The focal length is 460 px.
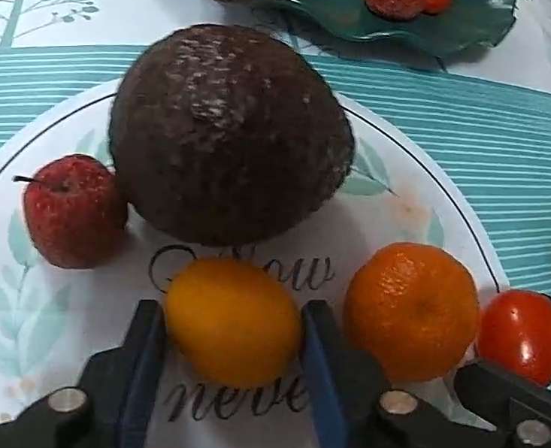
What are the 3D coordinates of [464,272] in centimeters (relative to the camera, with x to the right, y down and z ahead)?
(5.4, 1.4, 12.3)

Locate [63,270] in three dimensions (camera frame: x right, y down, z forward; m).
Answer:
(-0.063, 0.014, 0.127)

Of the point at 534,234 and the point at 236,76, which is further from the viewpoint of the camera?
the point at 534,234

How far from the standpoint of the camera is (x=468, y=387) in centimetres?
12.8

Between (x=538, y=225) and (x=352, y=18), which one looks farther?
(x=352, y=18)

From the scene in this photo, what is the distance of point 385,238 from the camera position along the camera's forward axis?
16.1cm

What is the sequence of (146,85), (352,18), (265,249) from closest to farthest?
(146,85) → (265,249) → (352,18)

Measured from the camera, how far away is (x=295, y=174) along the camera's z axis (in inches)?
4.56

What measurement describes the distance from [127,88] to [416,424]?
0.098 meters

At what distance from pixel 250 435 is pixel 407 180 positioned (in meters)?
0.110

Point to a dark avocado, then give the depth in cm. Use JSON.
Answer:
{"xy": [228, 132], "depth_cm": 10.4}

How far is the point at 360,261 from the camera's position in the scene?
0.154 meters

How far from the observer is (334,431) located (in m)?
0.084

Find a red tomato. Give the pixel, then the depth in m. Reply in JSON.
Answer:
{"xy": [521, 346], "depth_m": 0.128}

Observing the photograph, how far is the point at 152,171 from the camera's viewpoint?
0.342 feet

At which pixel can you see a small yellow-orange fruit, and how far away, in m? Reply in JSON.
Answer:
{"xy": [231, 320], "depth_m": 0.106}

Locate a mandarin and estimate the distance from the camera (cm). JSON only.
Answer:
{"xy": [411, 312], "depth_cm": 11.5}

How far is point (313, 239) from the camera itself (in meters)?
0.153

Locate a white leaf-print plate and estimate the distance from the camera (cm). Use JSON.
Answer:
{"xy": [47, 343], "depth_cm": 11.7}

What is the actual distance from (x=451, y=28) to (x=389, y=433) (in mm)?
212

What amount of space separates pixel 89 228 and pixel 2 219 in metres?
0.041

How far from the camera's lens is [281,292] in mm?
116

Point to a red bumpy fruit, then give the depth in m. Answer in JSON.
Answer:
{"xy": [75, 210], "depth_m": 0.111}
